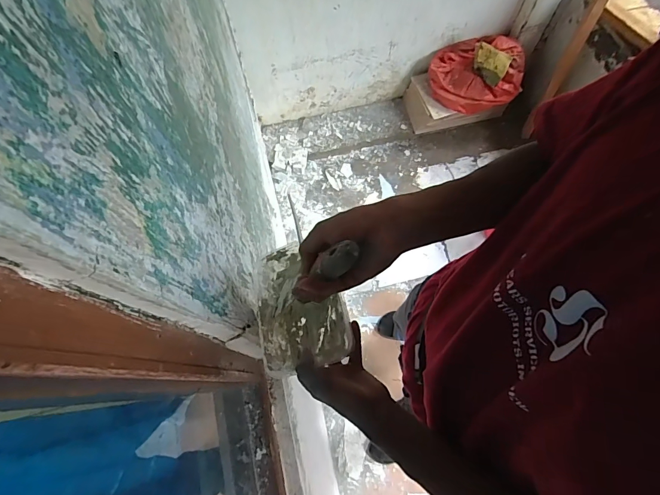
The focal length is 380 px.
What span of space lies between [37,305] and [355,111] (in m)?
1.745

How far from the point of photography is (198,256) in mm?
326

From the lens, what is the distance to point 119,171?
217mm

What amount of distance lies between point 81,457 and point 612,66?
1.716 meters

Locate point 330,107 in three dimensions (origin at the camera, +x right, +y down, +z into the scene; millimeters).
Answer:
(4, -629, 1702)

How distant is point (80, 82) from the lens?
0.197 metres

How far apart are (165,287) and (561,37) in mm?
1854

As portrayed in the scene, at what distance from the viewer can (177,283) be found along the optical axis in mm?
266

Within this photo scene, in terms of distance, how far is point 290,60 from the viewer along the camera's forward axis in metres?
1.433

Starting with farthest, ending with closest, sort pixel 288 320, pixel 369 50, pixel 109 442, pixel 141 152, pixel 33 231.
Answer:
pixel 369 50
pixel 288 320
pixel 109 442
pixel 141 152
pixel 33 231

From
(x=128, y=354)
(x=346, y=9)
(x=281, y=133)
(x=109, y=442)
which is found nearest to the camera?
(x=128, y=354)

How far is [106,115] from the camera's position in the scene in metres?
0.218

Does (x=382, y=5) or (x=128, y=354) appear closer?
(x=128, y=354)

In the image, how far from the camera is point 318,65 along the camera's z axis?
1.488m

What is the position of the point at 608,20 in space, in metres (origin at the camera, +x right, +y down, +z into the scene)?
(0.919, -0.747, 1.250)

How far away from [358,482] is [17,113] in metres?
1.437

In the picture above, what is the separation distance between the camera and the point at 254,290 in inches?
20.42

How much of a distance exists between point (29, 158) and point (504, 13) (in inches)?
68.35

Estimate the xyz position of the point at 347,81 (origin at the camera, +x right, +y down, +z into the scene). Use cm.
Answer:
(7.5, -70.1, 160.3)

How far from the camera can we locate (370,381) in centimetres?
45.5

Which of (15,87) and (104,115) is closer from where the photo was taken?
(15,87)

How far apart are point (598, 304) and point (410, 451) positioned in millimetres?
264

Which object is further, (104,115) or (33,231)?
(104,115)
